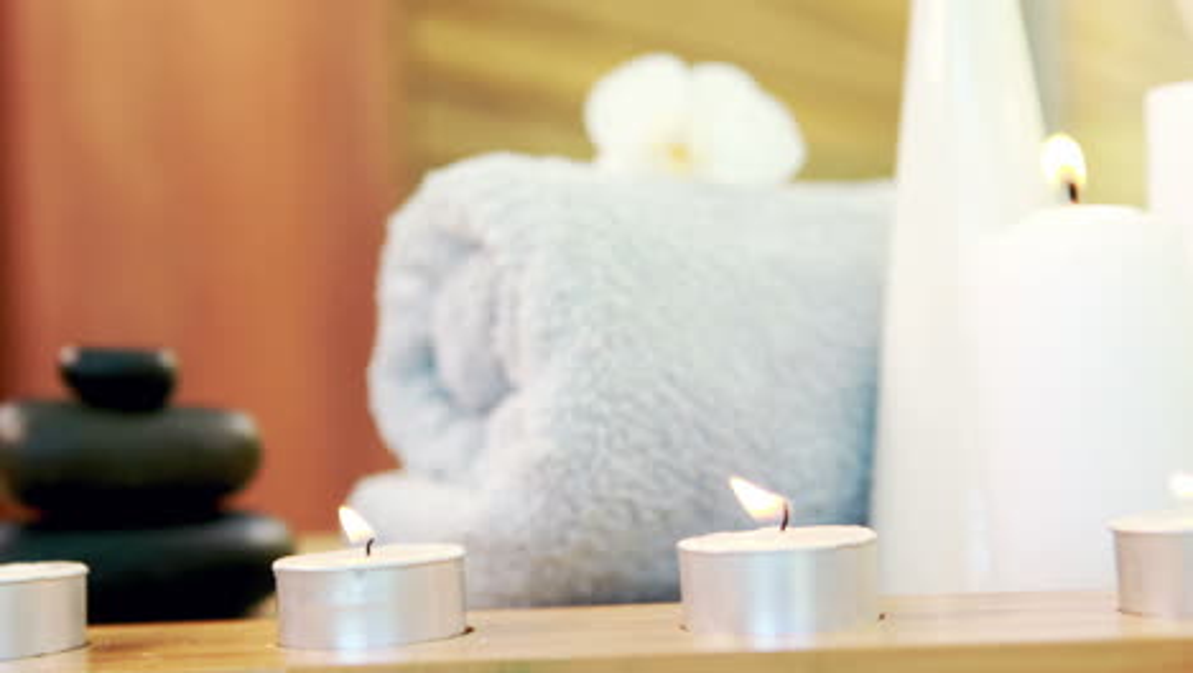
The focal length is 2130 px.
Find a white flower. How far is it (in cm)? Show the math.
Location: (692, 123)
Opposite edges: (585, 105), (804, 146)
Span in pixels = √((804 - 585)² + (146 - 105)²) = 223 px
True span ≈ 6.4 cm
Distance from the camera = focal length × true span / span in pixels = 2130 × 6.4 / 223 = 61.1 cm
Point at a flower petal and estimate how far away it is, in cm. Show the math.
Location: (740, 128)
Opposite edges: (692, 72), (786, 179)
Span in pixels = √((786 - 692)² + (179 - 72)²) = 142 px
True span ≈ 4.1 cm
Distance from the camera = focal length × true span / span in pixels = 2130 × 4.1 / 142 = 61.5 cm
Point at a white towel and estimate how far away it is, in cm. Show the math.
Location: (618, 370)
Opposite edges: (383, 426), (878, 304)
Span in pixels = √((878 - 383)² + (426 - 304)²) = 510 px
True span ≈ 12.8 cm
Distance from the camera = focal length × true span / span in pixels = 2130 × 12.8 / 510 = 53.5 cm
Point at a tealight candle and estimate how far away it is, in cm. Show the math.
Location: (778, 574)
Opposite edges: (681, 577), (875, 574)
Span in pixels = √((875 - 681)² + (577 - 574)²) = 194 px
True span ≈ 3.7 cm
Distance from the camera = focal length × true span / span in pixels = 2130 × 3.7 / 194 = 40.6 cm
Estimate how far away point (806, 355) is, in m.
0.55
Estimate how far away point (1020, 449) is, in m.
0.47
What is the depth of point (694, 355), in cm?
52.6
